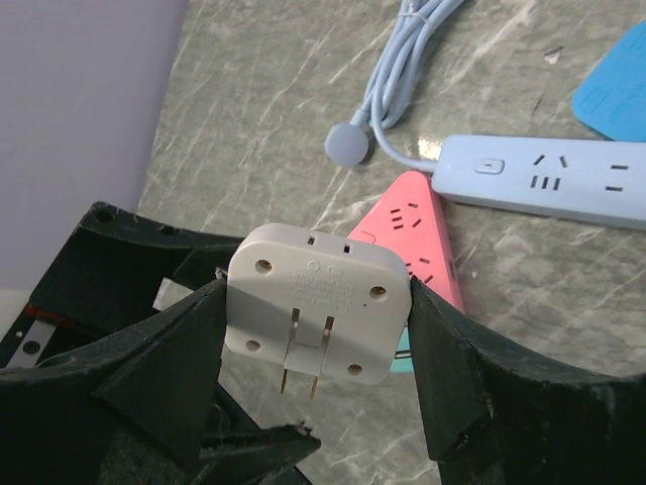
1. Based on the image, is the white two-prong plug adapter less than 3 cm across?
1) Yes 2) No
2)
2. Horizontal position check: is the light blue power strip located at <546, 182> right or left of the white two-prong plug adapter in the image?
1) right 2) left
1)
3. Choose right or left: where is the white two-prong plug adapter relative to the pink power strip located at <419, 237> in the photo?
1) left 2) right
1)
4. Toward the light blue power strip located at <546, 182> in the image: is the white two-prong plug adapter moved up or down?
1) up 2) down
1)
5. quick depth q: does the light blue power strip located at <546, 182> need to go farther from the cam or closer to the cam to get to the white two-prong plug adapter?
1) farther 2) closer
2)
